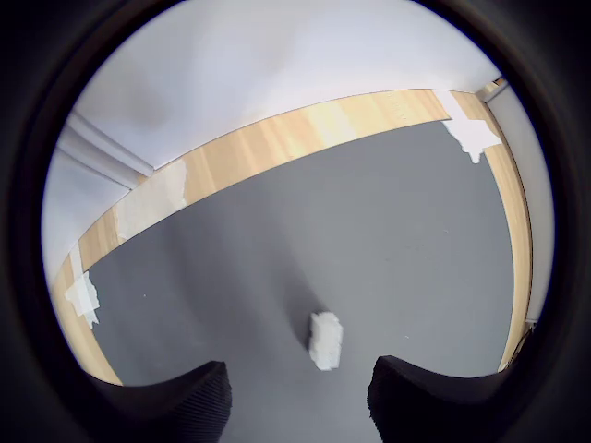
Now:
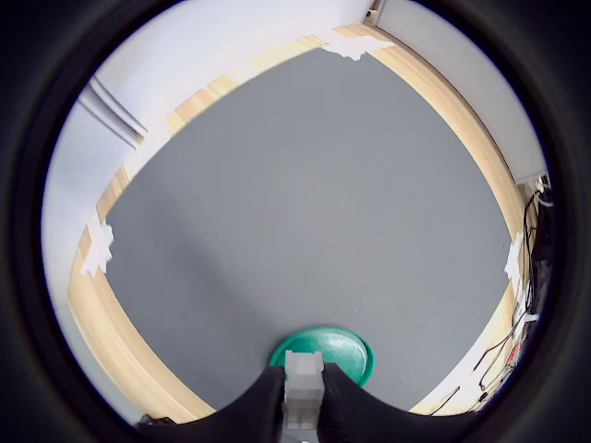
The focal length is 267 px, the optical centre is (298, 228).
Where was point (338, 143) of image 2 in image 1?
[427, 305]
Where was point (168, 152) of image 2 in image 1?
[181, 234]
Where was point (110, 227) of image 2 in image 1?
[94, 288]
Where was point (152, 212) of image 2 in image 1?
[152, 316]
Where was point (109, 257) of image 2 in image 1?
[94, 319]
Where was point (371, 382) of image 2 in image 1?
out of view
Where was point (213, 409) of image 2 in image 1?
out of view
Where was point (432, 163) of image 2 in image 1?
[486, 323]
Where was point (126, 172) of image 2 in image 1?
[115, 223]
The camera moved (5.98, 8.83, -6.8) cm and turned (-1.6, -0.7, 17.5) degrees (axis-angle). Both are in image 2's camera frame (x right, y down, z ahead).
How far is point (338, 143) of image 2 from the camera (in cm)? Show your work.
In image 1: (427, 305)
Lens distortion: too large to triangulate
Depth by eye ≈ 20.6 cm
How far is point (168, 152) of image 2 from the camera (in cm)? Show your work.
In image 1: (181, 234)
Lens distortion: too large to triangulate
Depth by eye ≈ 20.1 cm
